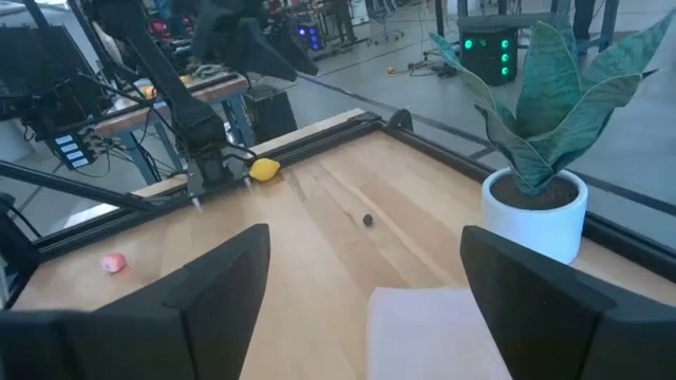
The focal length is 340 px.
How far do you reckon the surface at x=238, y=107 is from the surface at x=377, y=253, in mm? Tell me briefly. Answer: Approximately 2103 millimeters.
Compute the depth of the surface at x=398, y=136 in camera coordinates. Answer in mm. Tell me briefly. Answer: Roughly 700 millimeters from the viewpoint.
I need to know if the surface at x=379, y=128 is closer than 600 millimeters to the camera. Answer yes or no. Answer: No
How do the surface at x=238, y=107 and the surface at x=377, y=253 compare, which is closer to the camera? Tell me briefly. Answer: Looks like the surface at x=377, y=253.
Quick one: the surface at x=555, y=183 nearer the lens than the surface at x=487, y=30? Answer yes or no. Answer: Yes
